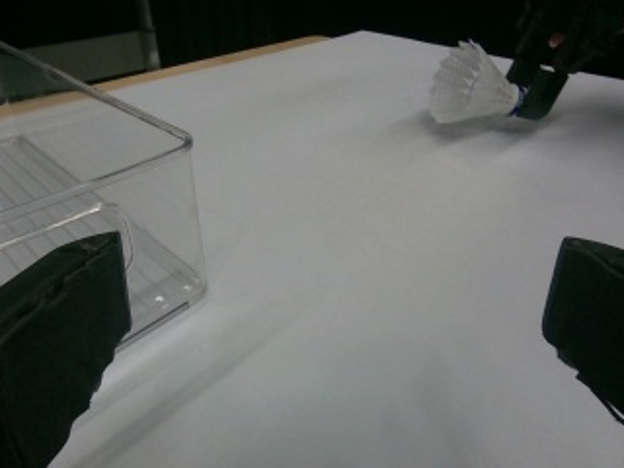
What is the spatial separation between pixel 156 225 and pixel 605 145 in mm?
381

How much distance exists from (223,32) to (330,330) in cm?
158.6

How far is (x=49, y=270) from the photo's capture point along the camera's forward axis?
0.069 m

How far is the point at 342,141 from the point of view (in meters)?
0.348

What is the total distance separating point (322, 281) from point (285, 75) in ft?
1.107

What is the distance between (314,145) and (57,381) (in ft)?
0.971

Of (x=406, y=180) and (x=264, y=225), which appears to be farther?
(x=406, y=180)

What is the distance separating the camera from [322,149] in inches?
13.22

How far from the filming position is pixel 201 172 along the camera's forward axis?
0.297 m

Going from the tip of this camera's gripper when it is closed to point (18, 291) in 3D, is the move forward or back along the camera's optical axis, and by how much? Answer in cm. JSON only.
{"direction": "back", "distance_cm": 5.1}

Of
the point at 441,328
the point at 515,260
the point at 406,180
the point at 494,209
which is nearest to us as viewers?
the point at 441,328

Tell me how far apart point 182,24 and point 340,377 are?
1604mm

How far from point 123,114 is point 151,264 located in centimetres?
7.1

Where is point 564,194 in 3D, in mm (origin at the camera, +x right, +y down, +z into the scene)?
(175, -28, 298)

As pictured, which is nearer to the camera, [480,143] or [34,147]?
[34,147]

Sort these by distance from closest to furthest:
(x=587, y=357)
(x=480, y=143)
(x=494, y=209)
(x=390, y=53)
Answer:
(x=587, y=357) < (x=494, y=209) < (x=480, y=143) < (x=390, y=53)

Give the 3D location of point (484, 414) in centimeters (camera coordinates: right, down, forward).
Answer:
(6.5, 6.8, 16.2)

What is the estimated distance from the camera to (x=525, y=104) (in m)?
0.351

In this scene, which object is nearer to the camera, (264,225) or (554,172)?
(264,225)

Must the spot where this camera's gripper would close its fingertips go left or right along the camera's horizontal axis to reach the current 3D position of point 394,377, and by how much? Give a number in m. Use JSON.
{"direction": "right", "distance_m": 0.028}

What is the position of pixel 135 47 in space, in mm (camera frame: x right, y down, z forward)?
(-635, -671, 1494)

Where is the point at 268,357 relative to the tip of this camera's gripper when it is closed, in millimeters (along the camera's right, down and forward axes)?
(-24, 44, 62)

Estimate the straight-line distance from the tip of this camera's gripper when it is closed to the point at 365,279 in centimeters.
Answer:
10.7

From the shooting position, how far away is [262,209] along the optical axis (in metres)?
0.263

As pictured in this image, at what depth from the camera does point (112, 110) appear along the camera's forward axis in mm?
191

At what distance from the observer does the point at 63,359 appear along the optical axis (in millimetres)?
66

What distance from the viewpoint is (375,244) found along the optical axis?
0.242 metres
